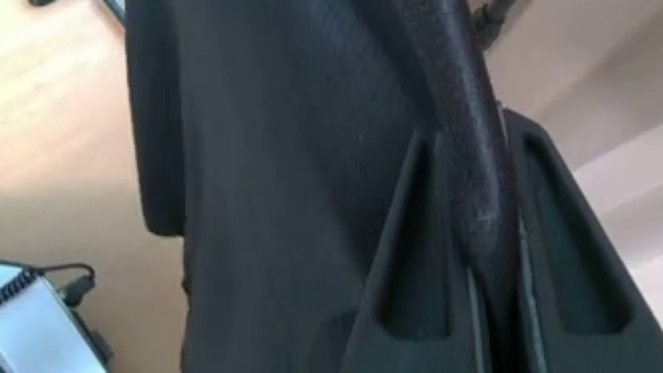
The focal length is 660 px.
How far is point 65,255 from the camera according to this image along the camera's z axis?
121.6 centimetres

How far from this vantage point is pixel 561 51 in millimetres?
878

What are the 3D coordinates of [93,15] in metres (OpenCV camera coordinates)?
(-0.463, -0.340, 1.358)

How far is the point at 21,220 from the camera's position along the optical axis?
1.216m

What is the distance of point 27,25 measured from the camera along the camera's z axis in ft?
4.338

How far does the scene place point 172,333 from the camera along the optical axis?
1.216 meters

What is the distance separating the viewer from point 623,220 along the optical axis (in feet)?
3.157

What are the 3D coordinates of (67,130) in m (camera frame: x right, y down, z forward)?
(-0.478, -0.105, 1.281)

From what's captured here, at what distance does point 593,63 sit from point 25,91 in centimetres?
101.3

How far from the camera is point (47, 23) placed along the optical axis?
1.333 metres

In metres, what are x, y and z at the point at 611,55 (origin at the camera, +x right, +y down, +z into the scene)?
(0.368, -0.172, 0.808)

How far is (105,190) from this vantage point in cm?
126.3

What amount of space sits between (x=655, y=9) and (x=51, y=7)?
1122 mm

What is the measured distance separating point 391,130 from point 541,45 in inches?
33.06

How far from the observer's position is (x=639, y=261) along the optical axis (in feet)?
3.220

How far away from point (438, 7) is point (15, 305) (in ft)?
3.221

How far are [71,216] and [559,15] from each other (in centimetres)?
90.4
